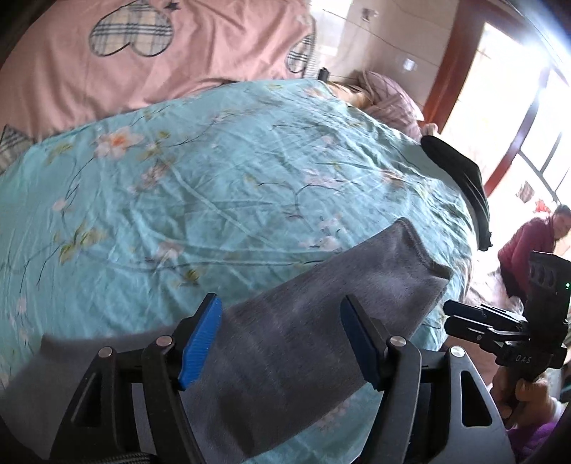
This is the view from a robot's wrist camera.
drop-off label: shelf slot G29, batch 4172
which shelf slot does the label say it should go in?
it should go in shelf slot G29.
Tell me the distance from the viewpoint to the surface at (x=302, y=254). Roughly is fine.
The surface at (x=302, y=254) sits about 9 inches away.
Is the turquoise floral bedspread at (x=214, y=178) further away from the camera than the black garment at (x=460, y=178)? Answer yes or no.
No.
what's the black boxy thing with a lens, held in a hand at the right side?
it looks like a camera.
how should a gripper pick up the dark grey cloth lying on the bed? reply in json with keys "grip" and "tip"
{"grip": "pinch a fold or edge of the fabric", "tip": "lift slowly so it doesn't drag the bedspread along"}
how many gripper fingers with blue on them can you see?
there are two gripper fingers with blue on them.
